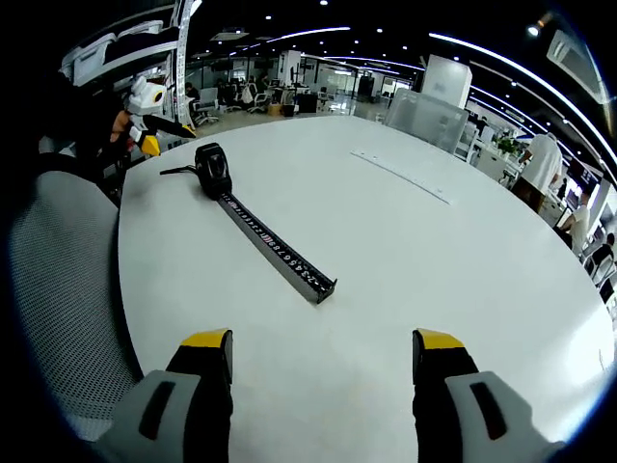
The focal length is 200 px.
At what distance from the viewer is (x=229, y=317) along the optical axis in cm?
18.0

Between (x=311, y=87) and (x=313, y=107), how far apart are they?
1.22m

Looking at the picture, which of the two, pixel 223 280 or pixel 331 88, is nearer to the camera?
pixel 223 280

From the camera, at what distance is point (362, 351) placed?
169 mm

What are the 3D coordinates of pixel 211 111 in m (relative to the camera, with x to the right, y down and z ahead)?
(-2.494, -2.987, 3.735)

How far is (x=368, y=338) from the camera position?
7.07 inches

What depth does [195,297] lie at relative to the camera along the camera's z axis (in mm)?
188

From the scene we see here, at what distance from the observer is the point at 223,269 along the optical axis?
0.22 metres

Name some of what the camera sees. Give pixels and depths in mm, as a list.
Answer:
- end hook (327, 290): 200 mm

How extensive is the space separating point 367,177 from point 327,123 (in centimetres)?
52.4

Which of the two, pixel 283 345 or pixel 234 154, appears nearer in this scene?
pixel 283 345

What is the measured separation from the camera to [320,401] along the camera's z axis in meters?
0.13

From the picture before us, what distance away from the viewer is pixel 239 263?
23.0 cm

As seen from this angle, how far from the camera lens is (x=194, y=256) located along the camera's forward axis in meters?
0.23

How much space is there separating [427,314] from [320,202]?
0.774 ft

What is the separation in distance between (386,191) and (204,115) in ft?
16.37

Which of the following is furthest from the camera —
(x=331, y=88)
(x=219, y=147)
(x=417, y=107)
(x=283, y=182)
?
(x=331, y=88)

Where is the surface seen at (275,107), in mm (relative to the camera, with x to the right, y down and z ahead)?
(-936, -2944, 3929)
